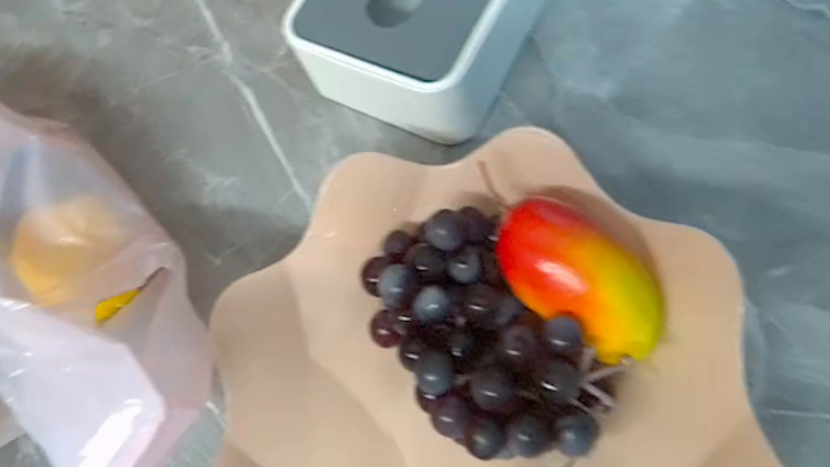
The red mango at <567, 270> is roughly 0.041 m across.
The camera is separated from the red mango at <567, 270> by 0.333 m.
